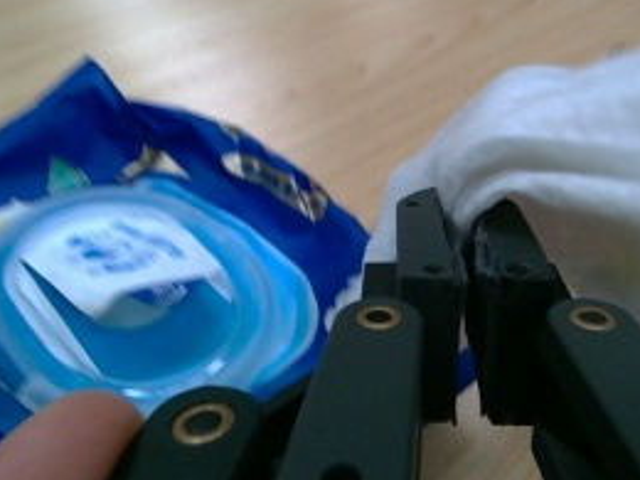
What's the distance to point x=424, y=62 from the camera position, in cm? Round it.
It's about 29 cm away.
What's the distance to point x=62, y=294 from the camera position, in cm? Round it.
It's about 17 cm away.
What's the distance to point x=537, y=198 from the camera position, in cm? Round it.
It's about 10 cm away.
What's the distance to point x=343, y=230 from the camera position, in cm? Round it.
It's about 19 cm away.
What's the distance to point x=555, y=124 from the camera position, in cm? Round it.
It's about 10 cm away.
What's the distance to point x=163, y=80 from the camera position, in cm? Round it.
It's about 30 cm away.
